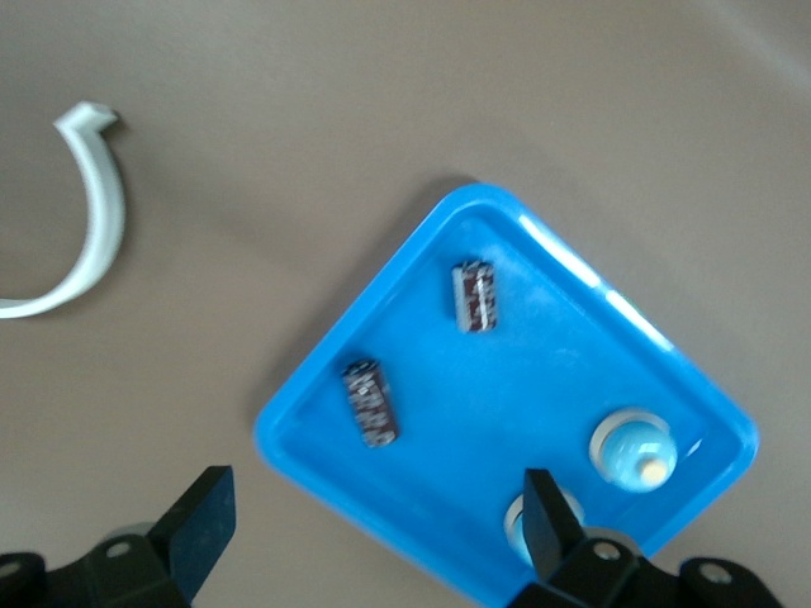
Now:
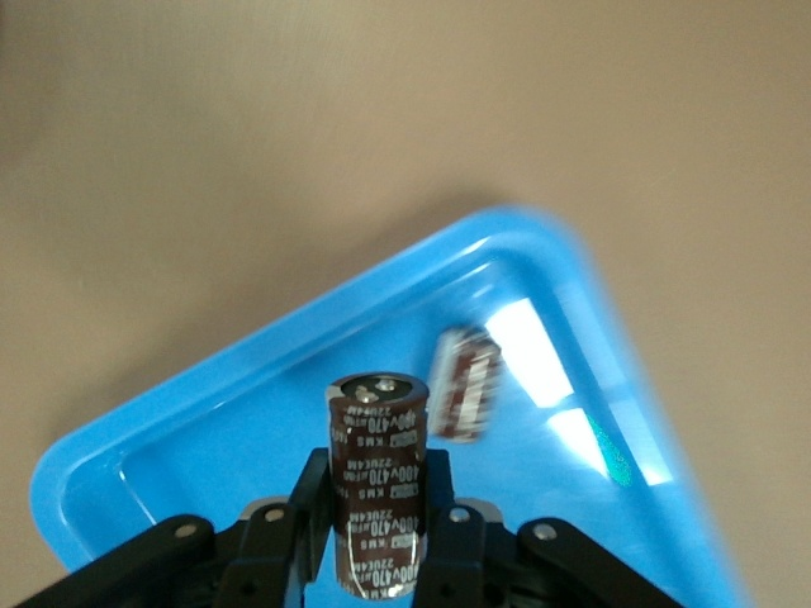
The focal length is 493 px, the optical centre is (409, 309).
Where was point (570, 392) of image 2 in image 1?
[544, 276]
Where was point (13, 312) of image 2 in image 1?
[202, 352]
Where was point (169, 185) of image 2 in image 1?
[261, 245]
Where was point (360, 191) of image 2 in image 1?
[373, 205]
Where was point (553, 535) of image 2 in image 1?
on the gripper
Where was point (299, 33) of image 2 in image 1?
[302, 127]
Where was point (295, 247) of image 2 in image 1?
[347, 253]
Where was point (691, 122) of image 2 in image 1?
[557, 83]
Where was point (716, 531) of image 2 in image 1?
[670, 328]
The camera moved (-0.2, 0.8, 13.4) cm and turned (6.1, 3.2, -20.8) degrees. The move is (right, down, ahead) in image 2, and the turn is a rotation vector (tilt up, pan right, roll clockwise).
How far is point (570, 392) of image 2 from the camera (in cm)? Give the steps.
Same point in image 1: (544, 276)
Lens distortion: small
With the camera's turn undone = (544, 276) rotated by (-6.1, -3.2, 20.8) degrees = (509, 372)
Parallax in x = 509 − 570 = -61 px
Pixels from centre = 509 − 409 = 100 px
Depth = (focal length × move right − pixels from centre × move ahead) ÷ parallax = (493 × (-0.2) − 100 × 13.4) ÷ (-61) = (-98.6 − 1340) ÷ (-61) = -1438.6 ÷ (-61) = 23.6 cm
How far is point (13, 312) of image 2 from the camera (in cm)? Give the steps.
Same point in image 1: (202, 352)
Lens distortion: small
With the camera's turn undone = (202, 352) rotated by (-6.1, -3.2, 20.8) degrees = (156, 322)
Parallax in x = 156 − 13 = 143 px
Pixels from centre = 156 − 409 = -253 px
Depth = (focal length × move right − pixels from centre × move ahead) ÷ parallax = (493 × (-0.2) − (-253) × 13.4) ÷ 143 = (-98.6 − (-3390.2)) ÷ 143 = 3291.6 ÷ 143 = 23.0 cm
